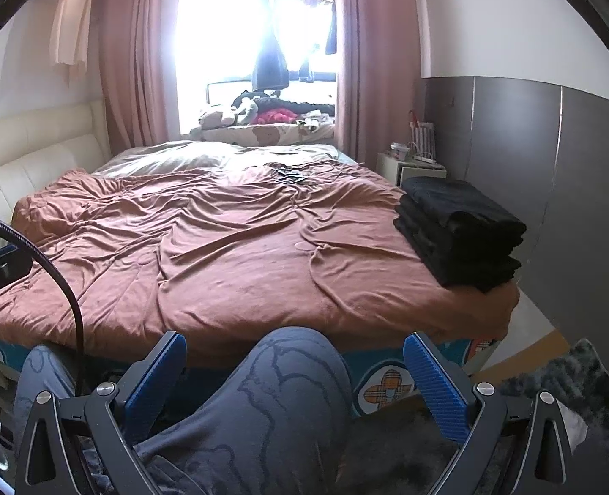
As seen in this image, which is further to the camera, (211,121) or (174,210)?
(211,121)

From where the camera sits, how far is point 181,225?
54.6cm

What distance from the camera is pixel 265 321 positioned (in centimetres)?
30.7

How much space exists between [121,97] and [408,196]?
5.302 ft

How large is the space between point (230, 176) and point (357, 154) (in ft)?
3.273

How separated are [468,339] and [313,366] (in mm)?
329

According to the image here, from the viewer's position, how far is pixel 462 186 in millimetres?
497

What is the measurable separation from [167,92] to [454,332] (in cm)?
172.5

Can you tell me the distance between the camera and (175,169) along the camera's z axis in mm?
951

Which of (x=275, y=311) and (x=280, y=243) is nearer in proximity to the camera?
(x=275, y=311)

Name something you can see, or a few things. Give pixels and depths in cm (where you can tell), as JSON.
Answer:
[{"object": "brown bedspread", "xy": [221, 244], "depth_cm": 46.4}, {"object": "dark shaggy rug", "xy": [551, 379]}]

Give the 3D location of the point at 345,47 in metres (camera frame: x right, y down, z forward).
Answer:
(0.250, -1.187, 1.227)

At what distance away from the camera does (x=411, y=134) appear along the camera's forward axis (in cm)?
158.3

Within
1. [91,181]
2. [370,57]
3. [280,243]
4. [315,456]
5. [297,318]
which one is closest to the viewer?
[315,456]

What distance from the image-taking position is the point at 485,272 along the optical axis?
37.4 centimetres

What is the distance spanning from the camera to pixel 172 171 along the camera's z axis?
94.5 cm

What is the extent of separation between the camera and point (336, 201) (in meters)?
0.668

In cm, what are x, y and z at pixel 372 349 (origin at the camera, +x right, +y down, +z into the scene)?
(9.7, 14.3, 34.7)
